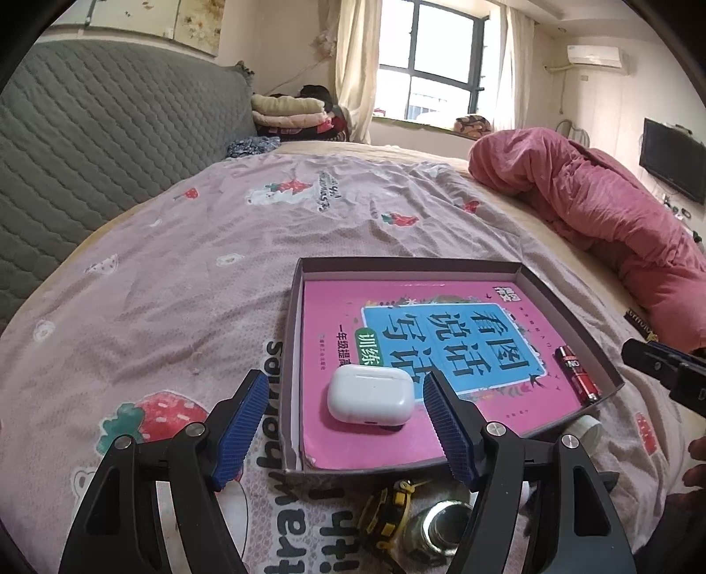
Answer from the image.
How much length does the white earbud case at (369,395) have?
Approximately 5.9 centimeters
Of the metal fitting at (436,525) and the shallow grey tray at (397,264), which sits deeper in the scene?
The shallow grey tray
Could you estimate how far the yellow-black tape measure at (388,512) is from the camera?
Approximately 10.4 centimeters
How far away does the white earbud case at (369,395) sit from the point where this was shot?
Approximately 17.1 centimeters
